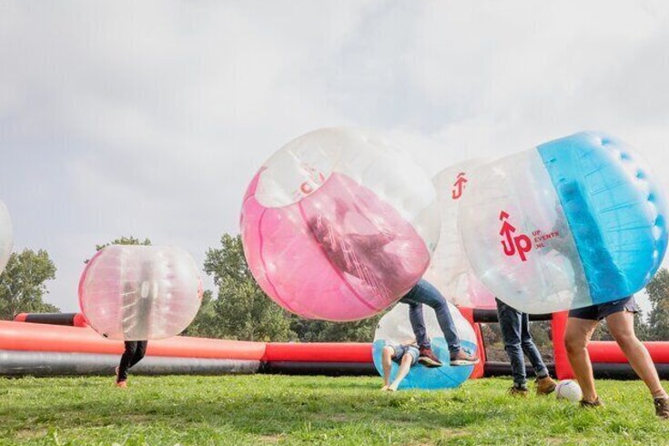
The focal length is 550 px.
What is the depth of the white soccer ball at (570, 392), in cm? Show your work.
Opposite edges: (554, 391), (581, 391)
Actual size ≈ 25.3 cm
Size in pixels = 581 − 554 = 27 px
Distance from the camera = focal length × actual size ÷ size in pixels = 550 × 25.3 ÷ 27 = 515.4 cm
